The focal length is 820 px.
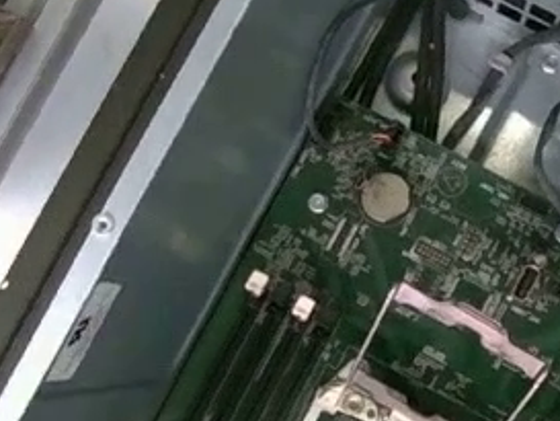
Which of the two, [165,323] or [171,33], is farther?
[165,323]

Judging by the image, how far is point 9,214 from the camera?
1.247 feet

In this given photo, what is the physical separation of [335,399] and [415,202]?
0.280 feet

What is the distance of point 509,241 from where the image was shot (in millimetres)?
321

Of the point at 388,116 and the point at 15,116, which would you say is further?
the point at 15,116

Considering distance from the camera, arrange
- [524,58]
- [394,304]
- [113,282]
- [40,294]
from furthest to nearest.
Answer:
[524,58]
[394,304]
[113,282]
[40,294]

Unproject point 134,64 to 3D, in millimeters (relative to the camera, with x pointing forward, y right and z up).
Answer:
(195, -32, 33)

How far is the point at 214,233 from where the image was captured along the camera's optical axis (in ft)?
0.958

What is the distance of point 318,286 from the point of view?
1.084 feet

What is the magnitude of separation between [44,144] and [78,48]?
0.151ft

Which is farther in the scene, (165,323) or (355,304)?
(355,304)

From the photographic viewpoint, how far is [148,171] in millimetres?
192

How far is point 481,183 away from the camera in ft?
1.070

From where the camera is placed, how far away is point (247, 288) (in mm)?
317

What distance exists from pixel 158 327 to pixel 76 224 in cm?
10.2

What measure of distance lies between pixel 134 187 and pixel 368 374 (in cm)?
15.6

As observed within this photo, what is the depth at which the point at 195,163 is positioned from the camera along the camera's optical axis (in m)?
0.232

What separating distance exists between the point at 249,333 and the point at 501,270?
105 mm

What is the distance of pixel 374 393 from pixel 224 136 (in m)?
0.125

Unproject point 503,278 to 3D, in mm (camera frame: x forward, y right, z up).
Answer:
(318, 90, -27)

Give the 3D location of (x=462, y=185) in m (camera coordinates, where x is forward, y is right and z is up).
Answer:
(0.327, 0.074, 0.010)

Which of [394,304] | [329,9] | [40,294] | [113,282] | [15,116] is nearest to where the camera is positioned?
[40,294]

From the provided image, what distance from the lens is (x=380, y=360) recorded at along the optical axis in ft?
1.055
